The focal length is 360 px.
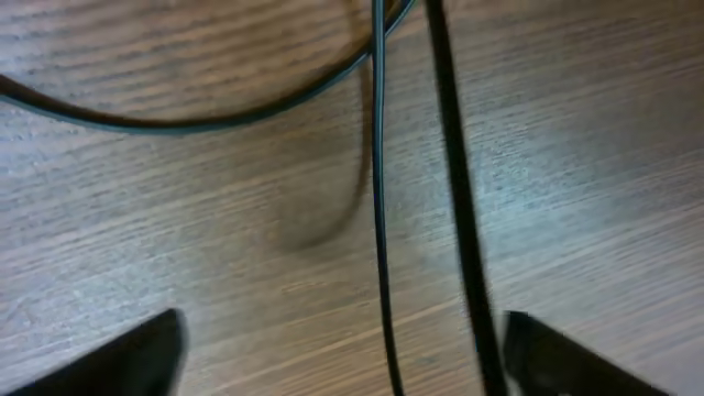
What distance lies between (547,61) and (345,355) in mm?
150

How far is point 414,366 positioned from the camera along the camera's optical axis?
0.189m

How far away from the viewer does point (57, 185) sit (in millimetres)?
104

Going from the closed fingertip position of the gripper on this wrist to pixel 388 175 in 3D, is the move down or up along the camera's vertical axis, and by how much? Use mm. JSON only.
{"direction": "up", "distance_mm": 43}

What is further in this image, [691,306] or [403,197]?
[691,306]

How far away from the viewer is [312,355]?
16.6cm

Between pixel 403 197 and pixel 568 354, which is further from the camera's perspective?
pixel 403 197

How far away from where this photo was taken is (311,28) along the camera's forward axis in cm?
10.0

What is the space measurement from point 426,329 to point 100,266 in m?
0.141

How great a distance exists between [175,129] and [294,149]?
35 mm

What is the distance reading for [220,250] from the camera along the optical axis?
5.01 inches

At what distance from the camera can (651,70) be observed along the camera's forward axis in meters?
0.133

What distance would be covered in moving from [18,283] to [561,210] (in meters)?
0.209

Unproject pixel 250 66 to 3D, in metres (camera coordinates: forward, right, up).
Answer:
(0.101, -0.028, 0.037)

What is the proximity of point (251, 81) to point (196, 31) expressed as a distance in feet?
0.061

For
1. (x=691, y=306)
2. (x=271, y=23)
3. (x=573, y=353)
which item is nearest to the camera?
(x=573, y=353)

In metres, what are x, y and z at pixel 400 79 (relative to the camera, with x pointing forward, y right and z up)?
(0.113, 0.017, 0.037)

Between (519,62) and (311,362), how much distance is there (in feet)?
0.501

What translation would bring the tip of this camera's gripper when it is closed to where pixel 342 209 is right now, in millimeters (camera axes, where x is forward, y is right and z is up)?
(36, -2, 30)

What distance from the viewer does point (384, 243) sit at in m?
0.144

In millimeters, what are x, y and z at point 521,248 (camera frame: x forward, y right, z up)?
(164, 80, -23)

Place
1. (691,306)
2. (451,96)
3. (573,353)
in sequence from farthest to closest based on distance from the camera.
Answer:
(691,306) → (451,96) → (573,353)

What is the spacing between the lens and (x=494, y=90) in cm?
12.2

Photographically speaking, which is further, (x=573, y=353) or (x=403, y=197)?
(x=403, y=197)

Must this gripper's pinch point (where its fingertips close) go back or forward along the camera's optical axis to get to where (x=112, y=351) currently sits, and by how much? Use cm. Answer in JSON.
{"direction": "back", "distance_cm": 2.8}

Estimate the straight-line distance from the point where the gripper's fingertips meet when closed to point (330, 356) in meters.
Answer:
0.086

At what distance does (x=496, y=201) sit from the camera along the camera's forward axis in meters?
0.147
